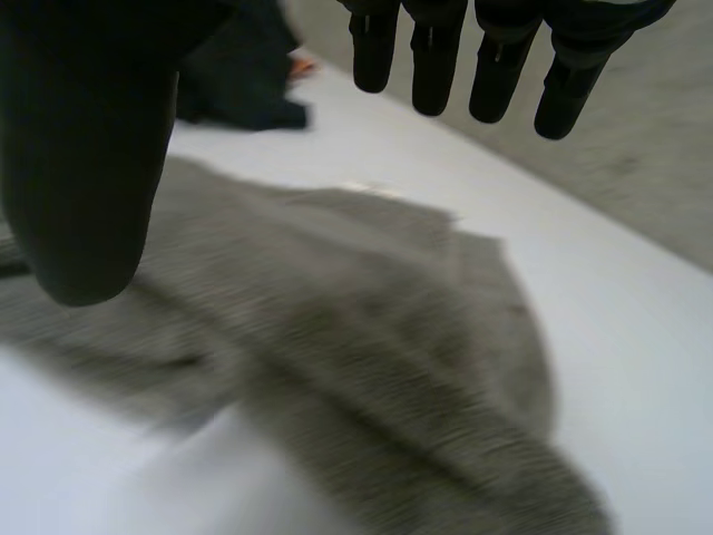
What's the camera's distance to the surface at (144, 421), in m? Return JSON.

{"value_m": 0.224}

Distance from camera: which is greater, the surface at (160, 416) or the surface at (262, 85)? Return JSON.

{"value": "surface at (262, 85)"}

Work out how far the surface at (208, 69) is from the camera's viewpoint. (in m) Return JSON.

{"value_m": 0.408}

